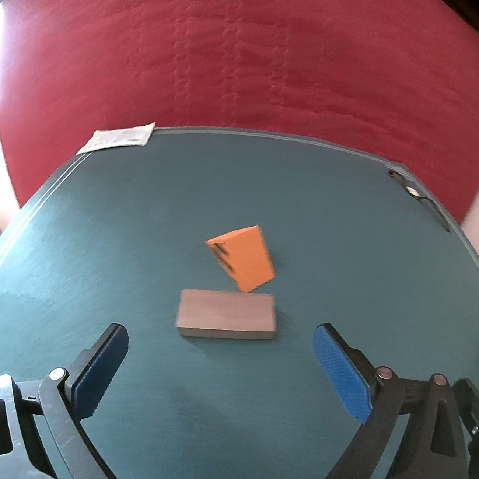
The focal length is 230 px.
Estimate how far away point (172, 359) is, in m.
0.126
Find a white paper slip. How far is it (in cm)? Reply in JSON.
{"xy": [138, 135], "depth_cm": 36.7}
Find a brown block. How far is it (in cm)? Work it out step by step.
Pixel: (205, 313)
Edges: (178, 311), (274, 317)
Apparent size = √((274 - 178)² + (317 - 311)²) = 96 px
Actual size ≈ 5.9 cm
Depth = focal length · actual size / apparent size = 230 · 5.9 / 96 = 14.1 cm
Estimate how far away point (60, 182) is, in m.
0.267
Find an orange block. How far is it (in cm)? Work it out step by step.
Pixel: (240, 250)
Edges: (223, 267), (267, 251)
Apparent size = √((267 - 223)² + (267 - 251)²) = 47 px
Actual size ≈ 3.5 cm
Depth = focal length · actual size / apparent size = 230 · 3.5 / 47 = 17.1 cm
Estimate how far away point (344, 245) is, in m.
0.201
